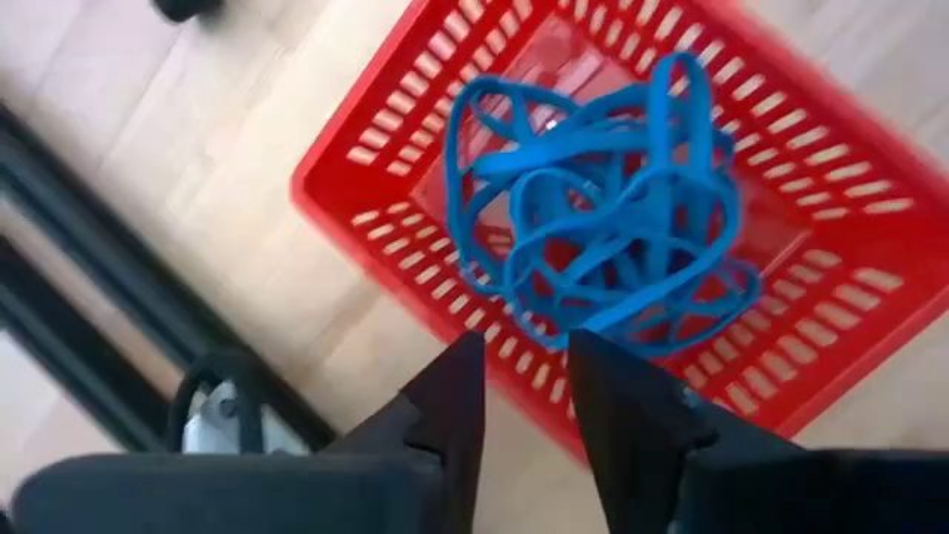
If the robot was trying to centre the black strip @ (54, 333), did its aim overshoot to the left?
=> no
If the black strip were slid sideways to the nearer side edge of the photo, which edge would it reach, left or right?
=> left
